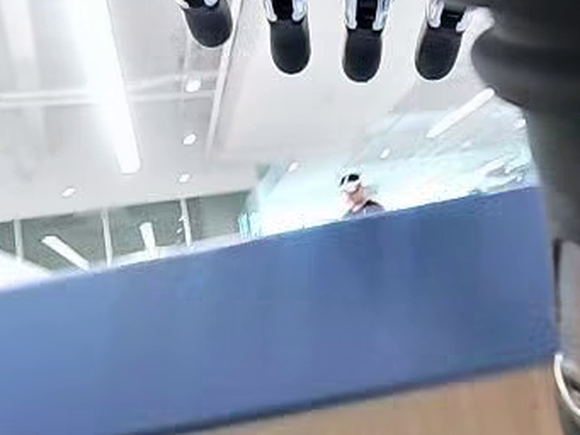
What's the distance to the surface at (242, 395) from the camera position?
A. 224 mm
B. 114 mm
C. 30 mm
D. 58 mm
B

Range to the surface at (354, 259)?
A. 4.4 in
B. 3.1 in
A

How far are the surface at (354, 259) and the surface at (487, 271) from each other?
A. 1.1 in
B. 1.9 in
A

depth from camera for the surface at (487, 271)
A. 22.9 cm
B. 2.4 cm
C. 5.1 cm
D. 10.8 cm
D

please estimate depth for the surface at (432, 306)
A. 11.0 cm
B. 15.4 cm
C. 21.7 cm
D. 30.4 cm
A

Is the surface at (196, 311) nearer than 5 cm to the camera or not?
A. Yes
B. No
B

